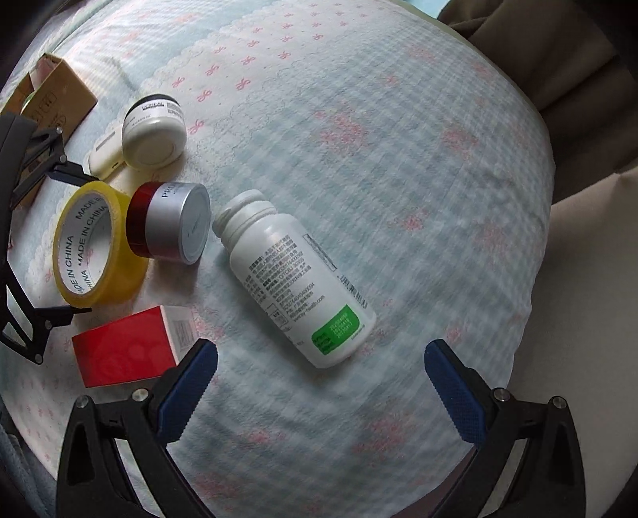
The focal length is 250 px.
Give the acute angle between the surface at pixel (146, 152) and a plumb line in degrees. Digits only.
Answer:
2
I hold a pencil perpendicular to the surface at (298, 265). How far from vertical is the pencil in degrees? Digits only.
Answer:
12
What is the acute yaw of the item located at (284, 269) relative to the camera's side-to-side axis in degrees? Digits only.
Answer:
49
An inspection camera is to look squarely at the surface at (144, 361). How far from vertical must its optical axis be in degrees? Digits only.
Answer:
3
